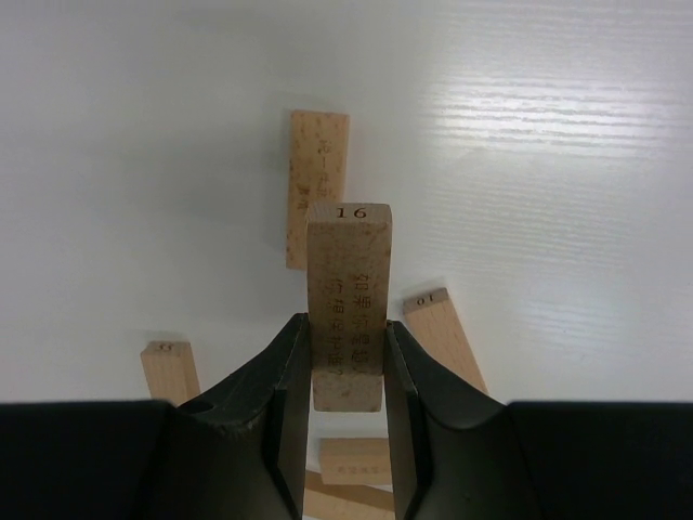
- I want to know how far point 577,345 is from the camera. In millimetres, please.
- 228 mm
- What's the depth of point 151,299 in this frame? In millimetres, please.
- 243 mm
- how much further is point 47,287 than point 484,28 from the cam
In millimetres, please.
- 70 mm
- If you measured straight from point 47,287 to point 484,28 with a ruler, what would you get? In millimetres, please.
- 270 mm
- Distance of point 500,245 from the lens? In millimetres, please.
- 211 mm
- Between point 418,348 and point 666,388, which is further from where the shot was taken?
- point 666,388
